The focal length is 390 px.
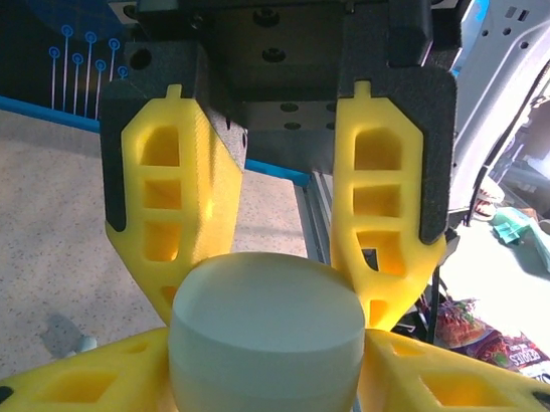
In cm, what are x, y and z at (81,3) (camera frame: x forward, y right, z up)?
(58.6, -29.6, 31.1)

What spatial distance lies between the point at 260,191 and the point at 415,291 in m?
0.53

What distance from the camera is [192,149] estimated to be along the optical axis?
9.4 cm

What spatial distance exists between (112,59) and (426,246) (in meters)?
0.67

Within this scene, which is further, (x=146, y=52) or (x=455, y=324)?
(x=455, y=324)

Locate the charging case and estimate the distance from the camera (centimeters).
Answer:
(264, 353), 6.5 centimeters

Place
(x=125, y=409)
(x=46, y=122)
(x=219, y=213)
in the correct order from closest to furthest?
(x=125, y=409), (x=219, y=213), (x=46, y=122)

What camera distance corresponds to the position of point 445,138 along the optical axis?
3.38 inches

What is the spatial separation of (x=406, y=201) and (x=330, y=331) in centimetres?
3.5

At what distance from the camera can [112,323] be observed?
33.5 centimetres

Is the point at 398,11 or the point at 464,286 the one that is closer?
the point at 398,11

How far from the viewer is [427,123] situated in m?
0.09

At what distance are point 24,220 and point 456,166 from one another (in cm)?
44.0

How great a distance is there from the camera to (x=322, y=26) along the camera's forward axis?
0.317ft

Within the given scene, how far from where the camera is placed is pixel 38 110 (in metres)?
0.65

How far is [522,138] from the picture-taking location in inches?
35.97

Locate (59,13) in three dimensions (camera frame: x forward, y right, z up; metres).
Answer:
(0.591, -0.333, 0.298)

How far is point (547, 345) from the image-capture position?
1.645ft
